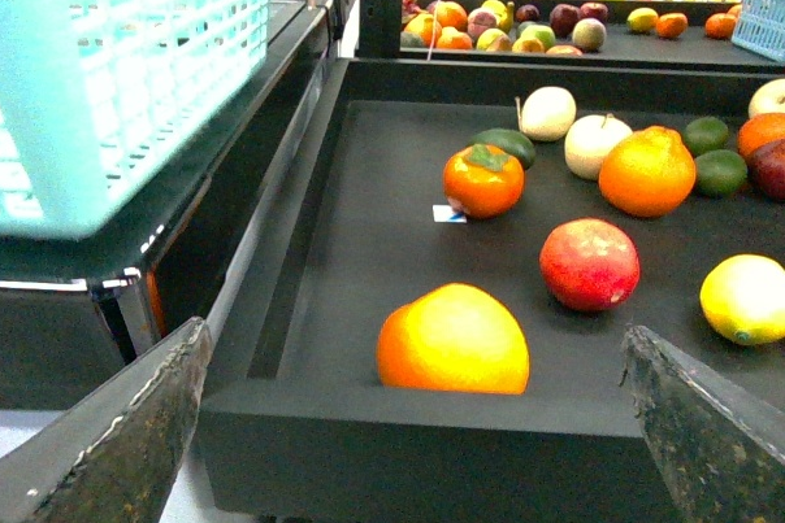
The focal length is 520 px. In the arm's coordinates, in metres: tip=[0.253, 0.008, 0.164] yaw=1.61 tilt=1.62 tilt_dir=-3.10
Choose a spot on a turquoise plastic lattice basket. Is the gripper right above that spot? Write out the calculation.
Turquoise plastic lattice basket: at (111, 56)
Going straight down, the gripper lands: below the image
Offset right in the image ≈ -0.112 m
Offset up in the image ≈ 0.132 m
Image right, in the arm's axes = (cos(yaw), sin(yaw)) = (cos(1.61), sin(1.61)) = (-0.039, 0.999)
Image up, in the arm's axes = (-sin(yaw), cos(yaw)) = (-0.999, -0.039)
Move = offset right × image right + offset up × image up = -0.112 × (-0.039, 0.999) + 0.132 × (-0.999, -0.039) = (-0.128, -0.117) m
New position = tip + move = (0.253, 0.008) + (-0.128, -0.117) = (0.125, -0.109) m
Distance to move = √((-0.128)² + (-0.117)²) = 0.173 m
Lined up (within 0.02 m)? 0.173 ≥ 0.02, so no
